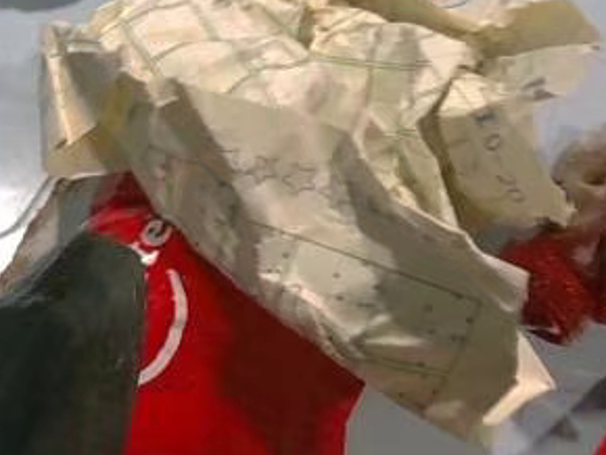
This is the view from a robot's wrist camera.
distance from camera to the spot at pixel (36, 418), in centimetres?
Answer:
6.6 cm
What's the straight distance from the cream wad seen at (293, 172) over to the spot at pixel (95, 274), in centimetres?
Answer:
5.4 cm
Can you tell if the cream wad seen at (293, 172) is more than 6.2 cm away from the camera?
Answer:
yes
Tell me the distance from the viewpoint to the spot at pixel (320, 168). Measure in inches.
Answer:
5.5 in
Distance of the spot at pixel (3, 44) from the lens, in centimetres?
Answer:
20.6 cm
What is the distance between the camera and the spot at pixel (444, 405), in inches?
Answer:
5.1 in
